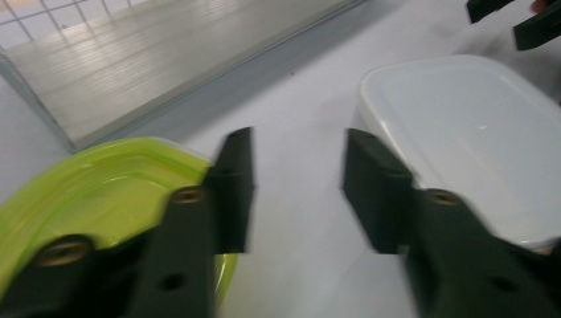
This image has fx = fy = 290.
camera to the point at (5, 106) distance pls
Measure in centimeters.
24.0
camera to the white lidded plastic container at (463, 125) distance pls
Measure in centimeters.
15.9
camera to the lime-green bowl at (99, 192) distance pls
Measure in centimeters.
16.8
